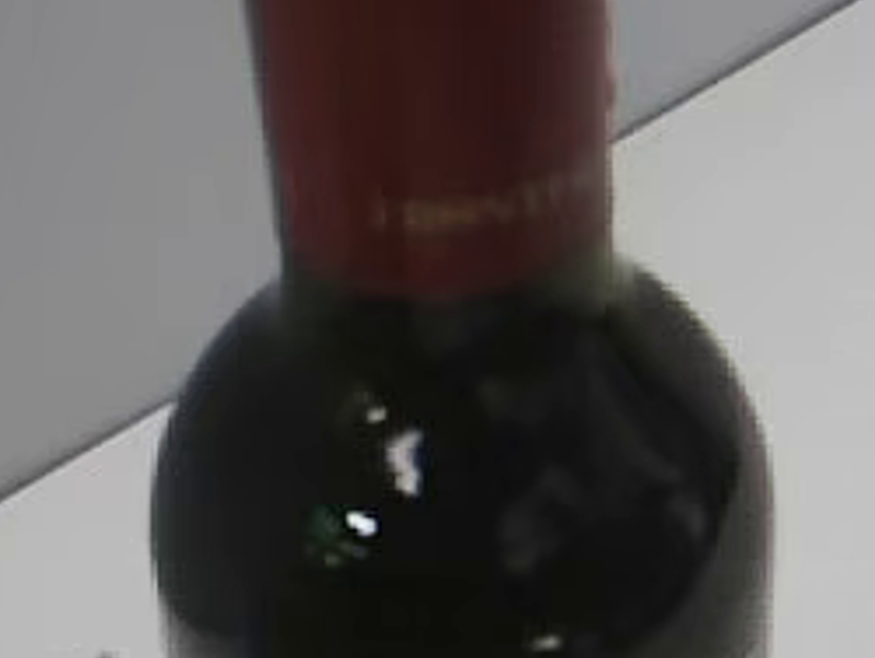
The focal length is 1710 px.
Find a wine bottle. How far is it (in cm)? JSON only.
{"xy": [460, 477], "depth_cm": 13.0}
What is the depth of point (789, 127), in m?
0.532
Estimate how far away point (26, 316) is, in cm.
38.3
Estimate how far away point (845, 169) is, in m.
0.510
